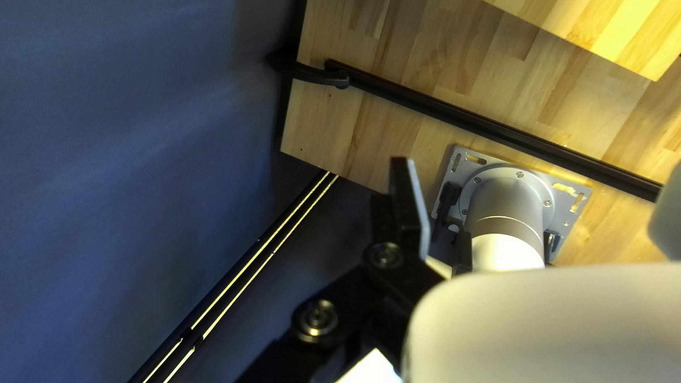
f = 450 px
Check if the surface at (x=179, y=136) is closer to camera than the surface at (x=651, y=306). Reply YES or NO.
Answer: NO
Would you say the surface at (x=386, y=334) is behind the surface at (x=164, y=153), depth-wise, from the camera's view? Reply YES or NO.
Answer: NO
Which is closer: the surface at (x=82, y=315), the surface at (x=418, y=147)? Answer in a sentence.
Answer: It's the surface at (x=82, y=315).
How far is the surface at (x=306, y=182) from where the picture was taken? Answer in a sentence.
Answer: The camera is 101.2 cm from the surface at (x=306, y=182).
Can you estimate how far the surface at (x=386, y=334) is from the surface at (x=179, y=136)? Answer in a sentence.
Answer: It's about 43.8 cm.
